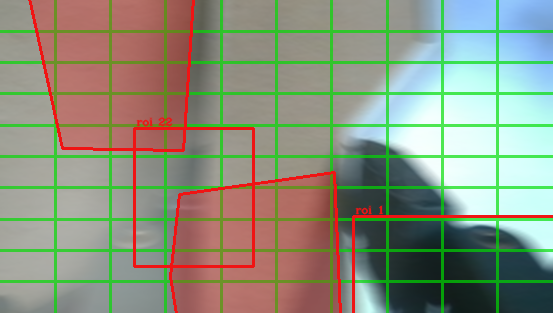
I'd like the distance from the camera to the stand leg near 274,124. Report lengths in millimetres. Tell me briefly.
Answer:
Roughly 87 mm from the viewpoint.
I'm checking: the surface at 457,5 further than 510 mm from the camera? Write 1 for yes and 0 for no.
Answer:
0
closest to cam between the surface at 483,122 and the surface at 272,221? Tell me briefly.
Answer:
the surface at 272,221
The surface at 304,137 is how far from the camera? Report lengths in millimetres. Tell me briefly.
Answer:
About 90 mm from the camera.
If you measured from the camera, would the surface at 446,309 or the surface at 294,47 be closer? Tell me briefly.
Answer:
Should be the surface at 446,309.
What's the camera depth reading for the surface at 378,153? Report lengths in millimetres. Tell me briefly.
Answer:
Estimated at 91 mm.
